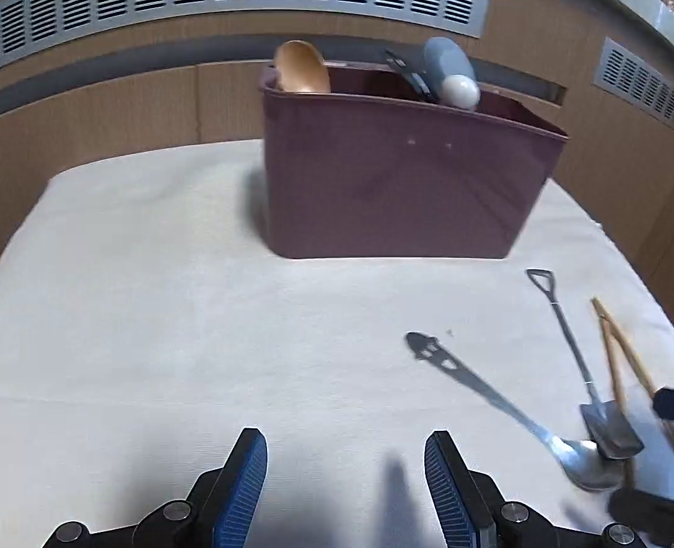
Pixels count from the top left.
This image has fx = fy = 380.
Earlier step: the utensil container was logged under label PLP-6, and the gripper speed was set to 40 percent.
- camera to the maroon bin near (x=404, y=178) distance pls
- About 8.1 inches.
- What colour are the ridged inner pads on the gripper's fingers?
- The ridged inner pads are blue.
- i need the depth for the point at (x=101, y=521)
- About 4.2 inches.
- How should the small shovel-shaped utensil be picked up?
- Grasp it gently by its thin shaft.
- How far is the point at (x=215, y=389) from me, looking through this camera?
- About 6.3 inches.
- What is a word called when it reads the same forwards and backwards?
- Such a word is called a palindrome.
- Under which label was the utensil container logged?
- PLP-6.
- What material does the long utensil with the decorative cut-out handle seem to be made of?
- It seems to be made of shiny metal.
